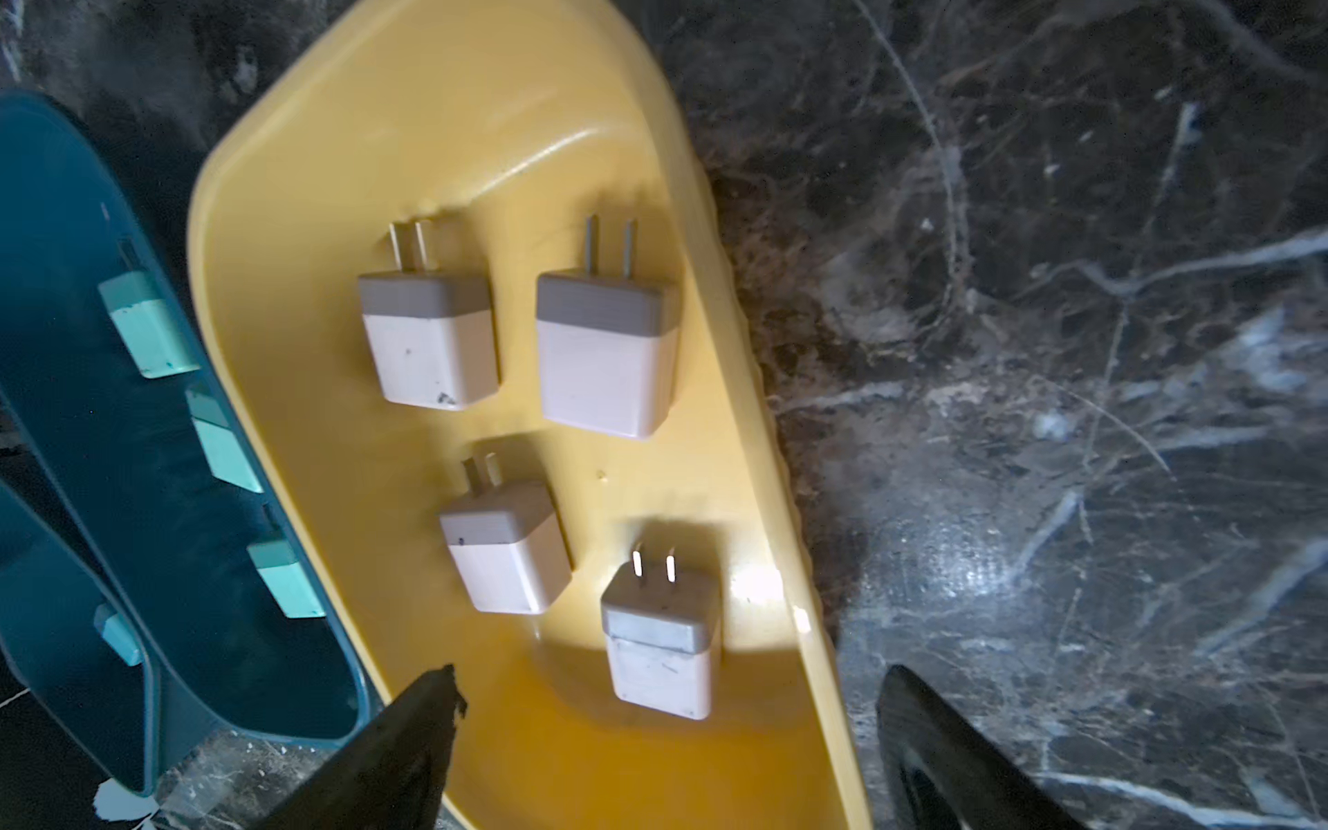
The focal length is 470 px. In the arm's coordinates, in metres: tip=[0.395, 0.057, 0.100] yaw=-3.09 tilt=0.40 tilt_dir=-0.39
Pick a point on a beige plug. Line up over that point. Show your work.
Beige plug: pixel (662, 647)
Going straight down, the gripper lands at: (741, 504)
Offset right in the image ≈ -0.021 m
Offset up in the image ≈ -0.046 m
Image right, in the arm's axes = (cos(yaw), sin(yaw)) = (cos(-3.09), sin(-3.09)) = (-0.999, -0.052)
Image up, in the arm's axes = (-sin(yaw), cos(yaw)) = (0.052, -0.999)
Move = offset right × image right + offset up × image up = -0.021 × (-0.999, -0.052) + (-0.046) × (0.052, -0.999) = (0.019, 0.047) m
New position = tip + move = (0.395, 0.057) + (0.019, 0.047) = (0.414, 0.104) m
Length of the move = √(0.019² + 0.047²) = 0.051 m
Lined up before the move (within 0.02 m)? 0.051 ≥ 0.02, so no
